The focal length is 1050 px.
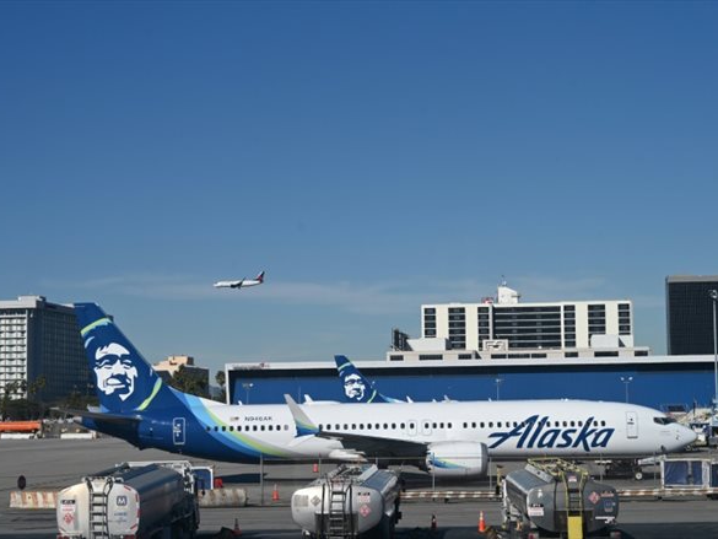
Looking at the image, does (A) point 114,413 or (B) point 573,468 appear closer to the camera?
(B) point 573,468

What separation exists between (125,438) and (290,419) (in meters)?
7.26

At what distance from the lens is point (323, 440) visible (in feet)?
149

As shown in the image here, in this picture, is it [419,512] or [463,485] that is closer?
[419,512]

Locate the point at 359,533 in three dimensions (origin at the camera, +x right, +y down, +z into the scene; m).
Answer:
(0.00, 5.90, 23.52)

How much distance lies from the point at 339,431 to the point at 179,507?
751 inches

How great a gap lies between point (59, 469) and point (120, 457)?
44.0ft

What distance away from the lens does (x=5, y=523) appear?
110 feet

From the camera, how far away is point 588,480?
24.3m

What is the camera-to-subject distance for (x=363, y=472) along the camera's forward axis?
26.9 meters

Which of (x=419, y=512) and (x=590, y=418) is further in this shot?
(x=590, y=418)

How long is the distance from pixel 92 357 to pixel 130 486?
23.9 meters

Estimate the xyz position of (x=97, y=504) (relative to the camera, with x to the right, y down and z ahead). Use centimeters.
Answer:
(-557, 499, 2249)

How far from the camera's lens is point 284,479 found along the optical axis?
4977cm

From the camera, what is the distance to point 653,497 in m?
37.0

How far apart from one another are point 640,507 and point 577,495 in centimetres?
1136

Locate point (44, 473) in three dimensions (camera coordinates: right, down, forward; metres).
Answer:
(-17.60, 11.42, 59.19)

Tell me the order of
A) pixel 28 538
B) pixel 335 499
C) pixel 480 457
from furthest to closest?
pixel 480 457 > pixel 28 538 > pixel 335 499

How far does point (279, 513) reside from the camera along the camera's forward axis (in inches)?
1374

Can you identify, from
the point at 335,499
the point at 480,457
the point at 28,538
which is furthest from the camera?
the point at 480,457

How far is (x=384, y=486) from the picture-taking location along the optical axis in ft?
83.1

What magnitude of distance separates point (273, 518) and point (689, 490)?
14.9 metres

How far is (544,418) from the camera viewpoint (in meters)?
44.5
